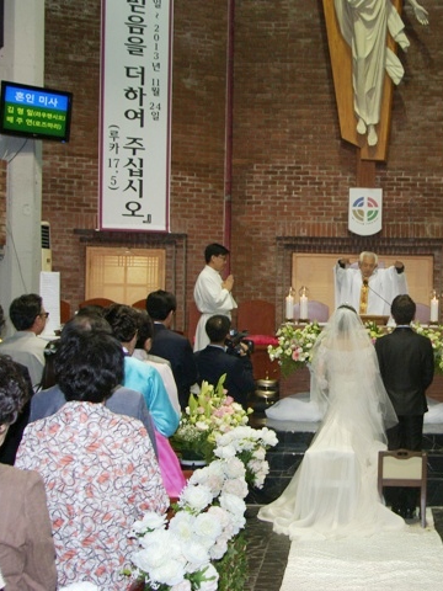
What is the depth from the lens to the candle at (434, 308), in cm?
1155.0
